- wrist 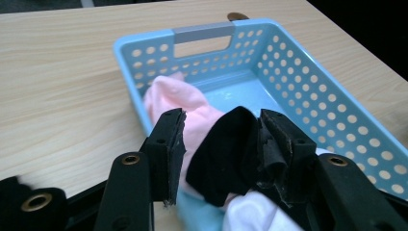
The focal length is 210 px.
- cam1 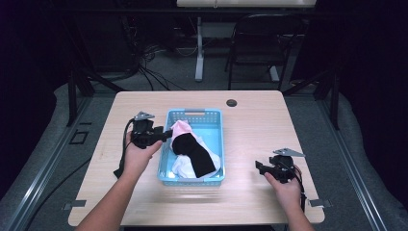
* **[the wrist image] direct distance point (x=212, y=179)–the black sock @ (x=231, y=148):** 3.4 centimeters
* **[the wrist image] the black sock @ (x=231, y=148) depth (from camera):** 20.1 centimeters
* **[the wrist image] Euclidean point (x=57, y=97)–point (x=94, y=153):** 8.8 centimeters
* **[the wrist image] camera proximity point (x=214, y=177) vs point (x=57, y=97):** Point (x=214, y=177)
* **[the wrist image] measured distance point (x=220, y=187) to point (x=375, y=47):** 85.4 centimeters
